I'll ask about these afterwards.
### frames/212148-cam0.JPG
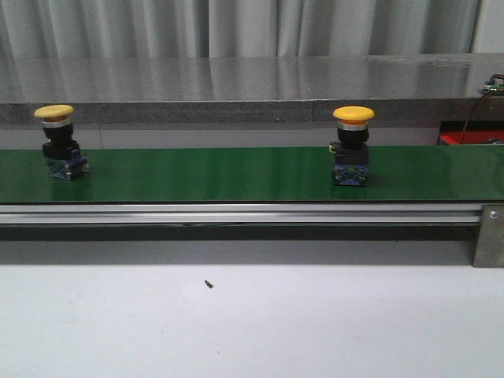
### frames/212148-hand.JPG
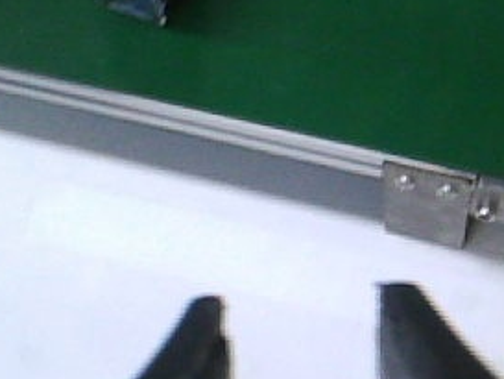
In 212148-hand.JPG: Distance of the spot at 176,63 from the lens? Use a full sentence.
The range from the camera to the spot at 176,63 is 13.9 in.
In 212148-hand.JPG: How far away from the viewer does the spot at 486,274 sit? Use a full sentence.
The range from the camera to the spot at 486,274 is 14.9 in.
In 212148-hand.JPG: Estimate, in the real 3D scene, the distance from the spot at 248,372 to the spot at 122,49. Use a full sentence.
The straight-line distance between the spot at 248,372 and the spot at 122,49 is 5.5 in.
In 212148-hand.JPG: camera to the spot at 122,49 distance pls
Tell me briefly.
The depth at the spot at 122,49 is 14.1 in.
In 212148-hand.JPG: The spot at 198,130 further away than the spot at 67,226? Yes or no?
no
